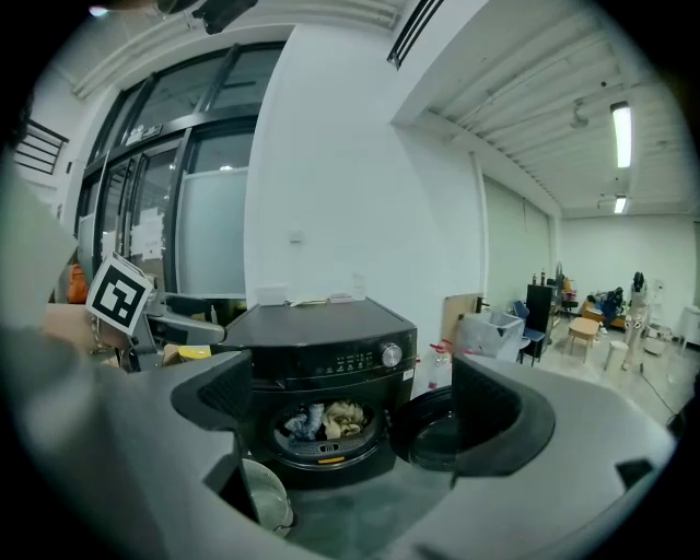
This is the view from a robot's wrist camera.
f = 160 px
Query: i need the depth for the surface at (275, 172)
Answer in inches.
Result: 41.8in
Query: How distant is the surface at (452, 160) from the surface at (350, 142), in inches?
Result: 45.7in
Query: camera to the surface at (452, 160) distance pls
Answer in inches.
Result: 55.6in
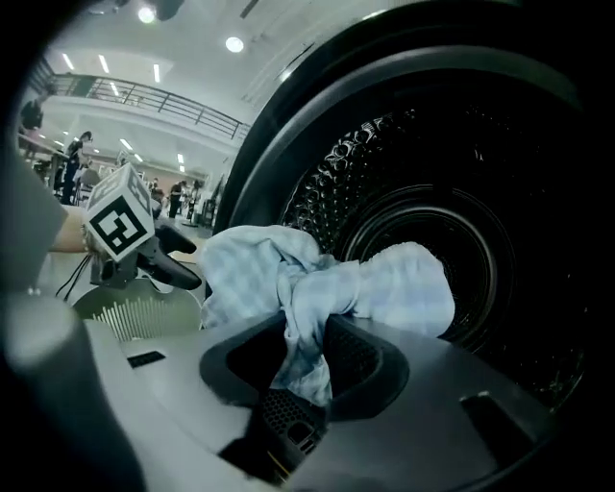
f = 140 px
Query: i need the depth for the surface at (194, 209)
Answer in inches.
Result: 147.3in
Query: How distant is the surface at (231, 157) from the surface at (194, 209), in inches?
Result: 83.0in
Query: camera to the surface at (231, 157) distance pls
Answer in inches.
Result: 163.0in
